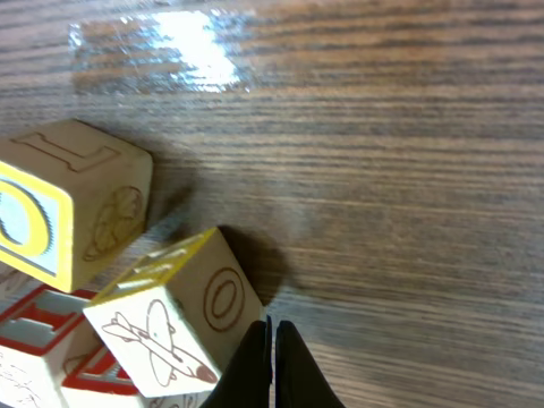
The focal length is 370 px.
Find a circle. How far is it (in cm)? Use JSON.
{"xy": [224, 296], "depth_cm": 9.6}
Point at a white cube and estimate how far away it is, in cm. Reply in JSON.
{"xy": [171, 315], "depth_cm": 8.1}
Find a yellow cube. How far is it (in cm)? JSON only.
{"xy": [58, 179], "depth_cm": 7.9}
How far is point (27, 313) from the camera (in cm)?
12.2
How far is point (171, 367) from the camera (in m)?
0.088
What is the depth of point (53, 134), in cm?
9.4
